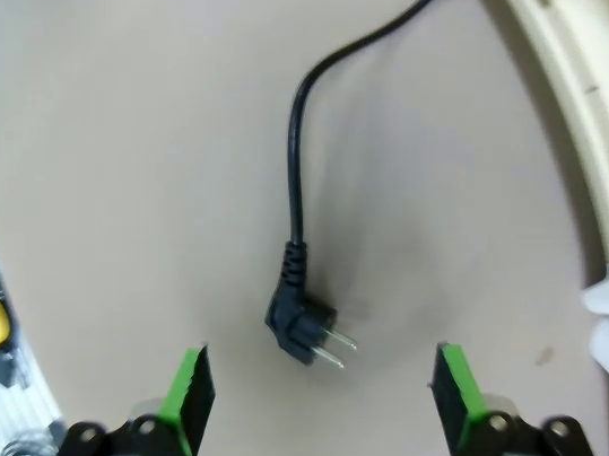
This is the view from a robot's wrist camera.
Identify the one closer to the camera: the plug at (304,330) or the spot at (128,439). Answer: spot at (128,439)
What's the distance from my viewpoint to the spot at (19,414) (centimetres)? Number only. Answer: 41.8
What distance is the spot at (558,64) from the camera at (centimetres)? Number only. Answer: 18.3
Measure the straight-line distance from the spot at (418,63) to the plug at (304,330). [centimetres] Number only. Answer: 17.5
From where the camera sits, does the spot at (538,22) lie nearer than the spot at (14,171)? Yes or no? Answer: yes
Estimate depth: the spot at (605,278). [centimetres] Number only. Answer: 23.3
